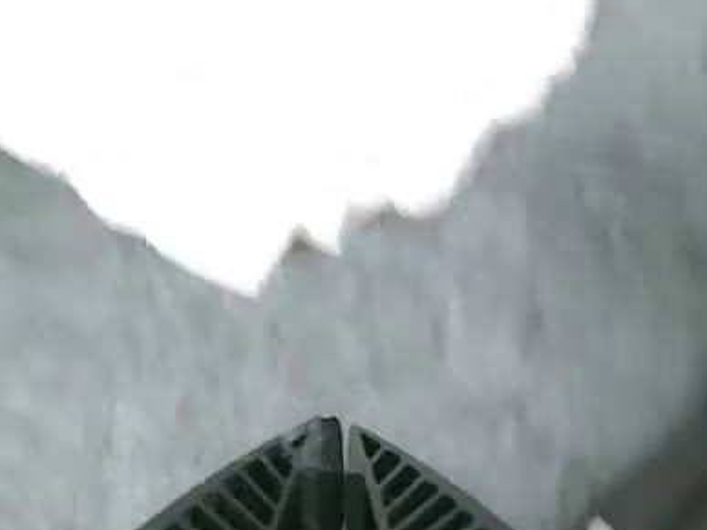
Input: So how far away from us is the surface at x=400, y=439 in this picture?
Output: The estimated depth of the surface at x=400, y=439 from the camera is 23.2 centimeters.
Input: From the camera, how far is the surface at x=245, y=176?
Output: The surface at x=245, y=176 has a depth from the camera of 22.1 centimeters.
Input: what is distance of the surface at x=112, y=110 to the camera
Output: The estimated depth of the surface at x=112, y=110 from the camera is 21.9 centimeters.
Input: From the camera, how far is the surface at x=260, y=284?
Output: The distance between the camera and the surface at x=260, y=284 comes out to 22.5 centimeters.
Input: Depth of the surface at x=527, y=21 from the viewer?
Output: The distance between the lens and the surface at x=527, y=21 is 22.0 centimeters.
